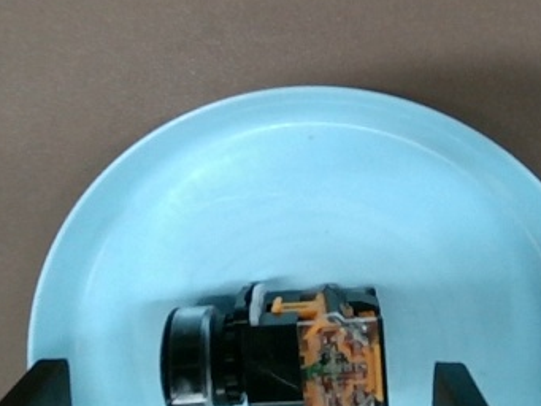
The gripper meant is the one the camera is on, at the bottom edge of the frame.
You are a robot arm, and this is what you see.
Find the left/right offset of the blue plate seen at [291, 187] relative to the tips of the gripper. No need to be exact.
Right: 1 centimeter
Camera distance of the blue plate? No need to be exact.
20 centimeters
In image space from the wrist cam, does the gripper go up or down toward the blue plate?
Up
